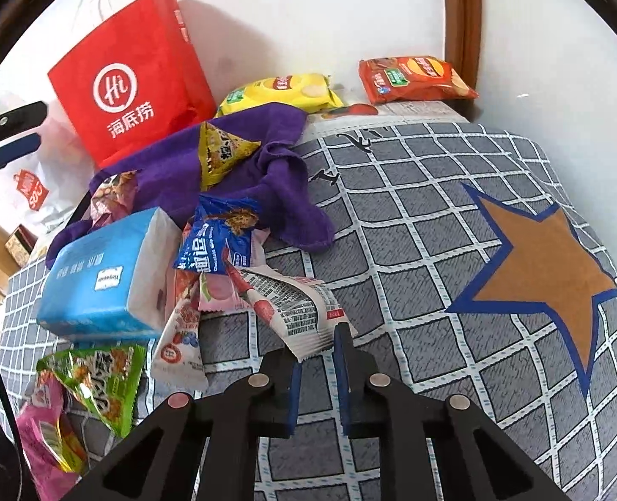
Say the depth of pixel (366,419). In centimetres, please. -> 6.1 cm
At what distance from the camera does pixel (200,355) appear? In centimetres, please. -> 14.8 cm
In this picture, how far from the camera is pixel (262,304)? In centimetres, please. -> 10.7 cm
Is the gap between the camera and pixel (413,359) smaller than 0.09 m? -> no
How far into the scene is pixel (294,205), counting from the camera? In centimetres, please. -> 18.3 cm
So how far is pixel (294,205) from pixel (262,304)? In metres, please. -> 0.095 m
